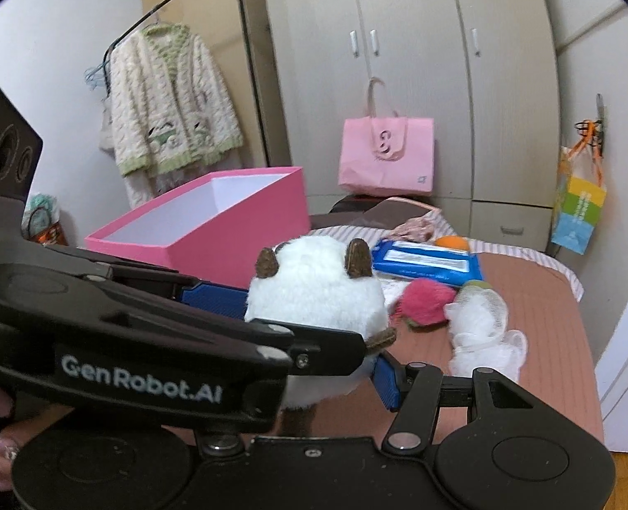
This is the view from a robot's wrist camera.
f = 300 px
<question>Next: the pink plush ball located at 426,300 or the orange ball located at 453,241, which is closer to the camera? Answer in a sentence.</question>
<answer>Pretty sure it's the pink plush ball.</answer>
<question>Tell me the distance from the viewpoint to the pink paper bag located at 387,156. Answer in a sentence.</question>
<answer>It's roughly 963 millimeters from the lens.</answer>
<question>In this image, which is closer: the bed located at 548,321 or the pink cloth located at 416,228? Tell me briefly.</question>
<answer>The bed.</answer>
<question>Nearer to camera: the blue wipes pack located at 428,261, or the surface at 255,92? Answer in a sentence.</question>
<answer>The blue wipes pack located at 428,261 is the nearer one.</answer>
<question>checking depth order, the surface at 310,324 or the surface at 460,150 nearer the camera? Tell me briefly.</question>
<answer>Going with the surface at 310,324.</answer>
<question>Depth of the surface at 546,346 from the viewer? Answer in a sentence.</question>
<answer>It's roughly 232 millimeters from the lens.</answer>
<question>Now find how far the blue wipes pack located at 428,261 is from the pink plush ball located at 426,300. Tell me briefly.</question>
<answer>Looks like 62 millimeters.</answer>
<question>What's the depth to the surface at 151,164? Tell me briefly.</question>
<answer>Roughly 1014 millimeters from the viewpoint.</answer>
